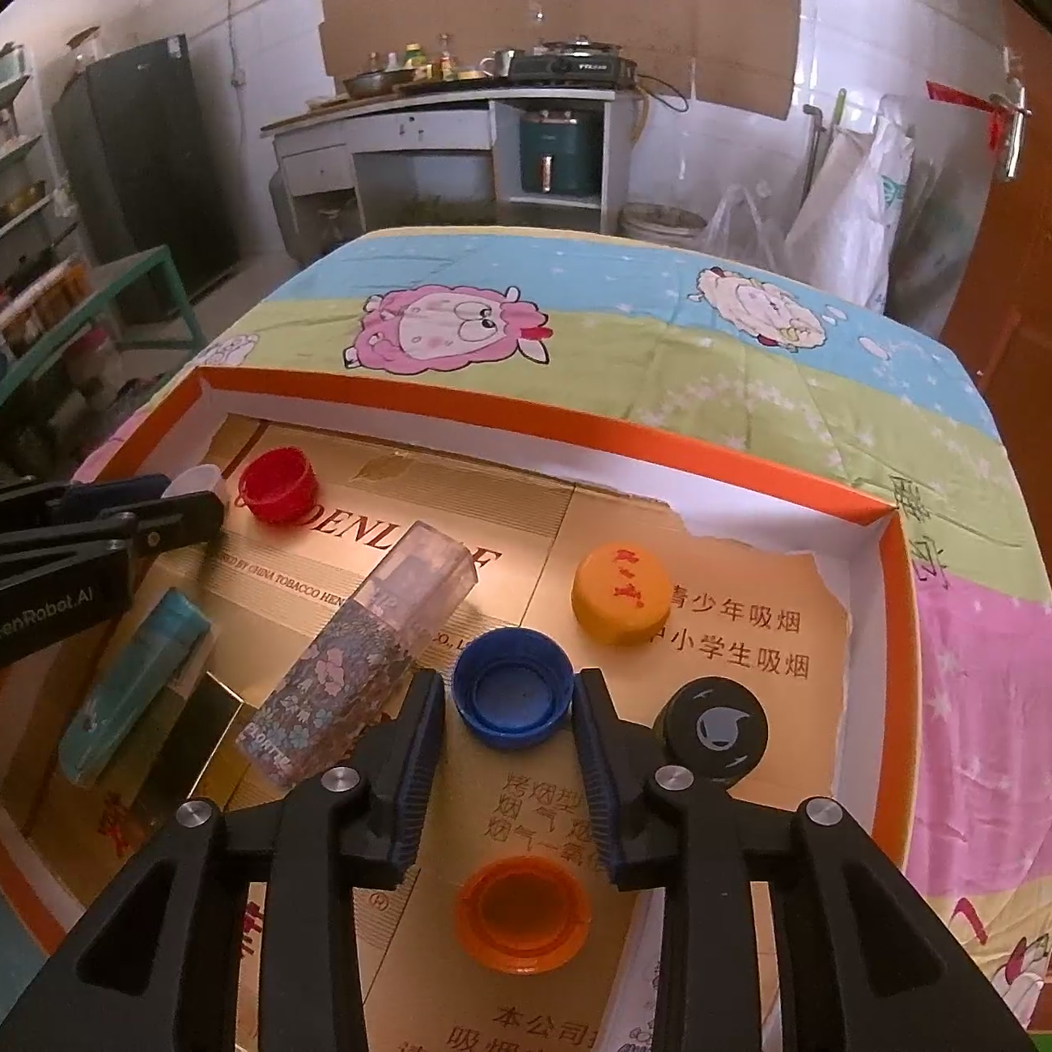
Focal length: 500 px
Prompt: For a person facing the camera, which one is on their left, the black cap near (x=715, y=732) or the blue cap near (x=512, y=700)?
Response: the black cap

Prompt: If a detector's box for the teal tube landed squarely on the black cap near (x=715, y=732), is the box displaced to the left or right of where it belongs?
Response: right

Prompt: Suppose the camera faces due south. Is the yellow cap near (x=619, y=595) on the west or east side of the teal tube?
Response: west

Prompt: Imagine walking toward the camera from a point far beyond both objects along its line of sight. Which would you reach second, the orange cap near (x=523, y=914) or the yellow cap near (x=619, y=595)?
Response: the orange cap

